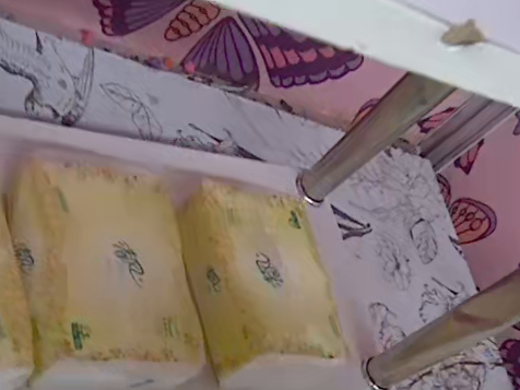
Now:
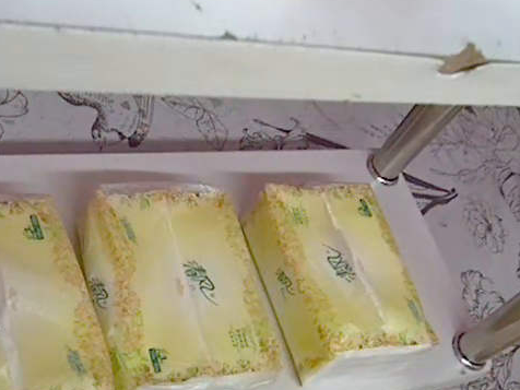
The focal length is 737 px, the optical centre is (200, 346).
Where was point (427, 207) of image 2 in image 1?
[346, 236]
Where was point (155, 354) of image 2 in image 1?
[78, 329]
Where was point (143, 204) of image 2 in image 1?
[79, 176]
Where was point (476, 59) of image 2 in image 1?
[475, 35]
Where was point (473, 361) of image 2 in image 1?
[379, 384]
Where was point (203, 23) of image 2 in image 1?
out of view
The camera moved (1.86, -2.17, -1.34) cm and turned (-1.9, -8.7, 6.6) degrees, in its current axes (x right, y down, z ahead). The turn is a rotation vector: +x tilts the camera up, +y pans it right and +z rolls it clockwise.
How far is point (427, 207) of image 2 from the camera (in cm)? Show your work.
Match in image 1: (346, 236)
Lens distortion: small, but non-square pixels can throw off triangulation
Depth by eye ≈ 70.8 cm
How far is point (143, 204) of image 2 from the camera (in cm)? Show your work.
Match in image 1: (79, 176)
Lens distortion: small, but non-square pixels can throw off triangulation
Depth by eye ≈ 44.4 cm
